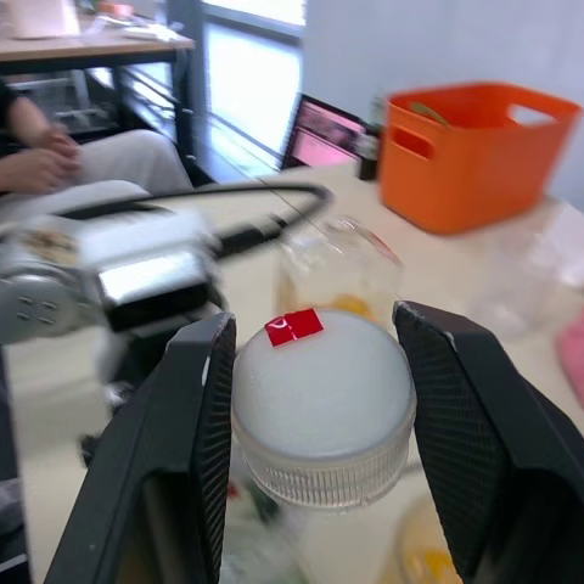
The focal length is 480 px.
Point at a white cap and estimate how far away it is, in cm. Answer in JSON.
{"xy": [323, 400], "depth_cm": 8.7}
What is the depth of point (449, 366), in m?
0.075
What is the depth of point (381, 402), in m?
0.086
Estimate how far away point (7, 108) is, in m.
1.126
